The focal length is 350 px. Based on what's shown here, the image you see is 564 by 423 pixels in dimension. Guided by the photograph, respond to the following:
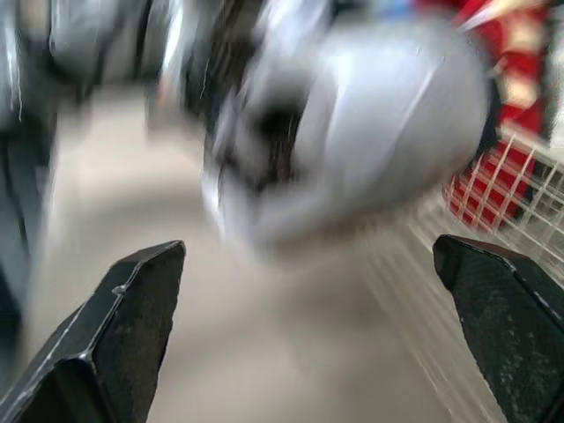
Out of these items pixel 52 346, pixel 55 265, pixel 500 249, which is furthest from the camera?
pixel 55 265

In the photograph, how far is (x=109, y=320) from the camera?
0.061m

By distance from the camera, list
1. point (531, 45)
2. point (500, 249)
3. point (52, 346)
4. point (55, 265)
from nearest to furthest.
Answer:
point (52, 346) < point (500, 249) < point (531, 45) < point (55, 265)

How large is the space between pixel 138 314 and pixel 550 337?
78mm

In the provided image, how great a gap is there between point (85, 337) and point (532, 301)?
0.081 metres

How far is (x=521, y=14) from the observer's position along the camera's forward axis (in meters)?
0.171

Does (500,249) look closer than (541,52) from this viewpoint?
Yes

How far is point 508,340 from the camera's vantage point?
2.77 inches

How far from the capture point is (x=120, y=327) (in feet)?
0.208

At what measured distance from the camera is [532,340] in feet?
0.210

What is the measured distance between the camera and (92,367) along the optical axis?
0.056m

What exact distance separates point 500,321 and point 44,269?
1.107ft

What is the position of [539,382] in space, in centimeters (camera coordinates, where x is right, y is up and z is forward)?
(4.8, -3.1, 6.3)

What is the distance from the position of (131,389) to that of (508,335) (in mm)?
77

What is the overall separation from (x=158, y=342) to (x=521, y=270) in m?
0.081

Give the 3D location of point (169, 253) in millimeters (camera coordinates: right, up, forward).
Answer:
(-29, -11, 90)

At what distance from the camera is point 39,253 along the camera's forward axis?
30.8 centimetres

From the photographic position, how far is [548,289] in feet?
0.212

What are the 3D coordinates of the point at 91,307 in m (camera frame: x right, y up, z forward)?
(-0.035, -0.018, 0.063)

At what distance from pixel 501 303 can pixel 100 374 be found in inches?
3.13

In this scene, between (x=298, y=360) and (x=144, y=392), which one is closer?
(x=144, y=392)

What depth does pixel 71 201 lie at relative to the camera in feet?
1.196
